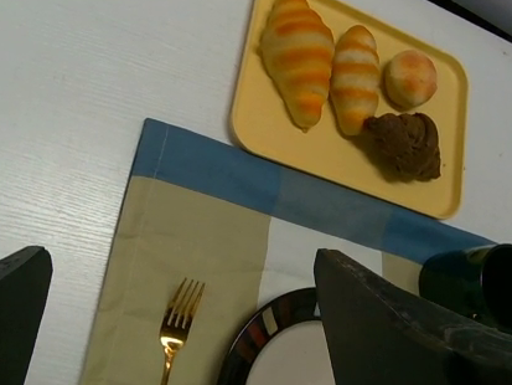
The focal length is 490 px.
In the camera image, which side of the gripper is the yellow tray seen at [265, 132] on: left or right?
Right.
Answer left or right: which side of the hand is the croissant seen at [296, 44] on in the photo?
Right.
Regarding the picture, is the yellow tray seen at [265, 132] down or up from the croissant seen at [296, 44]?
Down.
